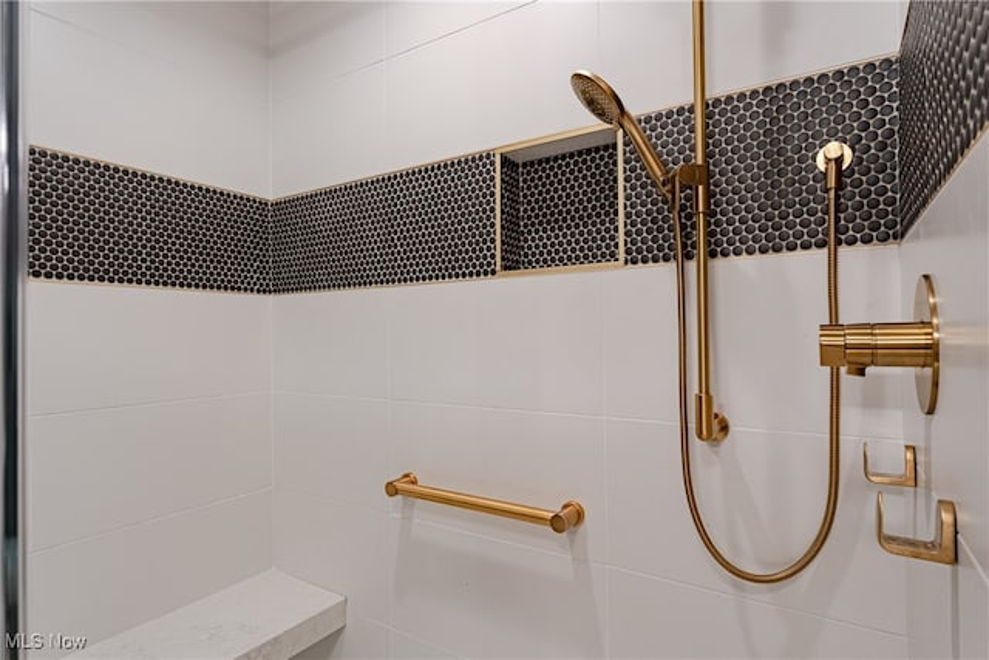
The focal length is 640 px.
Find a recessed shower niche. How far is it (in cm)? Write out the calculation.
Position in the image: (561, 203)
Endpoints: (524, 271), (604, 129)
Size in pixels = √((604 − 524)² + (271 − 129)²) = 163 px
Physical size ≈ 38.3 cm
Distance from the camera = focal length × physical size ÷ size in pixels = 640 × 38.3 ÷ 163 = 150.4 cm
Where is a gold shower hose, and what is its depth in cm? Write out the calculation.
Position in the image: (833, 405)
Endpoints: (759, 581), (830, 146)
Size in pixels = √((830 − 759)² + (581 − 146)²) = 441 px
Physical size ≈ 75.7 cm
Distance from the camera = focal length × physical size ÷ size in pixels = 640 × 75.7 ÷ 441 = 109.9 cm
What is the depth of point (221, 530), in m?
1.767
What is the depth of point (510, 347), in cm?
144.2
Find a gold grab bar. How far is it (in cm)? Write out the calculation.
Position in the image: (489, 504)
Endpoints: (385, 484), (583, 521)
Size in pixels = √((583 − 385)² + (521 − 484)²) = 201 px
Physical size ≈ 43.0 cm
Distance from the camera = focal length × physical size ÷ size in pixels = 640 × 43.0 ÷ 201 = 136.9 cm
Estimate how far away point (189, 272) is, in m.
1.697
